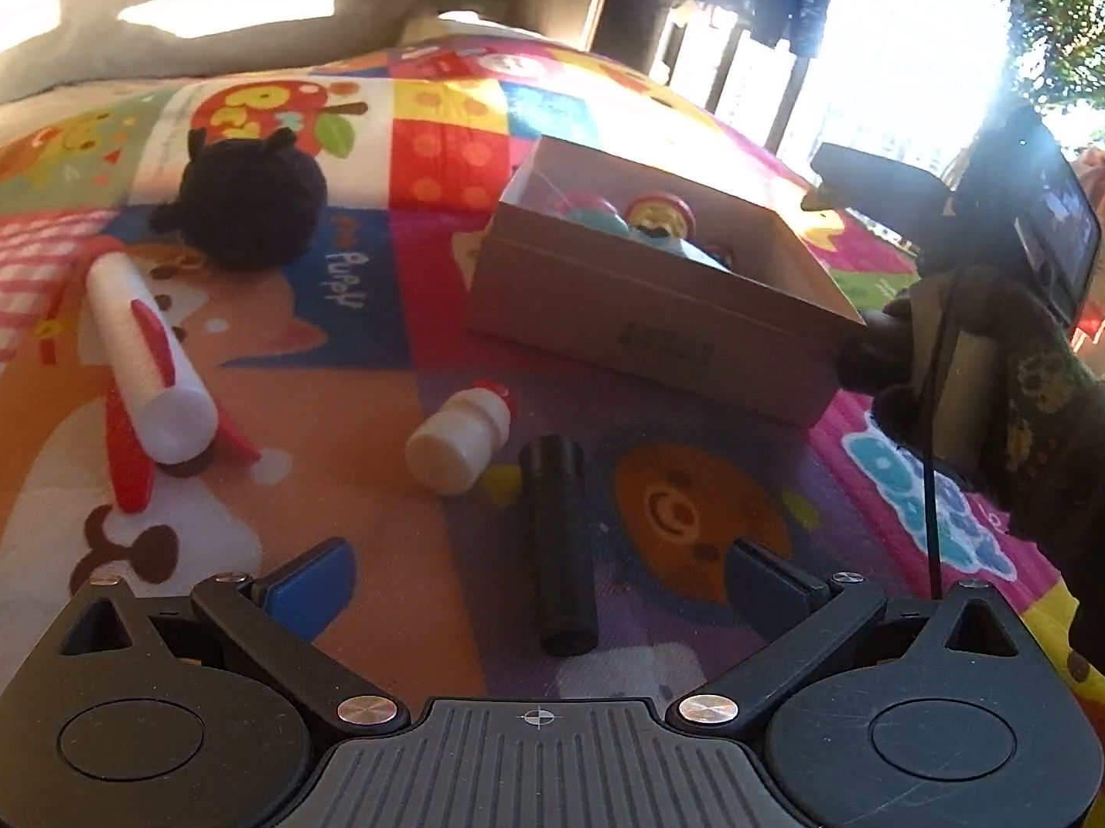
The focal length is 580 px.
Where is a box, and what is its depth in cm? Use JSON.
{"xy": [752, 336], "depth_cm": 26.6}
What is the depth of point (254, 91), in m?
0.391
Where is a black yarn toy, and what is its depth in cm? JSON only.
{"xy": [249, 203], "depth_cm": 25.3}
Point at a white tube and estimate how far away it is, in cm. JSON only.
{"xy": [176, 420], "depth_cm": 15.6}
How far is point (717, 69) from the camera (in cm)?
311.7
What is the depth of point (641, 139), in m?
0.526
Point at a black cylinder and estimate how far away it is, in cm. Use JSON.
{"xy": [554, 490], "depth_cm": 19.1}
